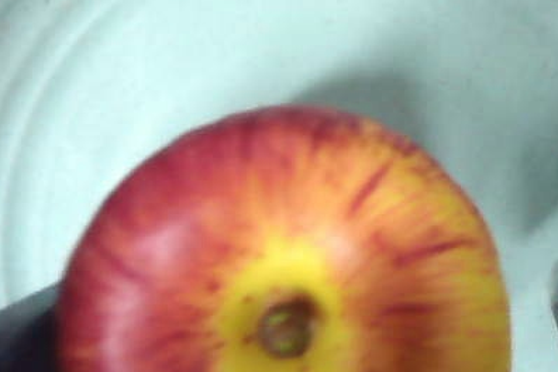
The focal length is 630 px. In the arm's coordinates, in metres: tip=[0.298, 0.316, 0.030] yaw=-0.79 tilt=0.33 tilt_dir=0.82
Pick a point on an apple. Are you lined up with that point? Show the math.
Apple: at (283, 292)
Where the gripper would land: (336, 278)
Offset right in the image ≈ -0.006 m
Offset up in the image ≈ 0.009 m (as if seen from straight overhead; perspective puts the point's pixel below the landing spot)
Image right, in the arm's axes = (cos(yaw), sin(yaw)) = (cos(-0.79), sin(-0.79)) = (0.704, -0.710)
Image up, in the arm's axes = (-sin(yaw), cos(yaw)) = (0.710, 0.704)
Move = offset right * image right + offset up * image up = -0.006 * (0.704, -0.710) + 0.009 * (0.710, 0.704) = (0.002, 0.011) m
Target = tip + move = (0.298, 0.316) + (0.002, 0.011) = (0.300, 0.327) m
Distance to move = sqrt(0.002^2 + 0.011^2) = 0.011 m
Lined up (within 0.02 m)? 0.011 < 0.02, so yes
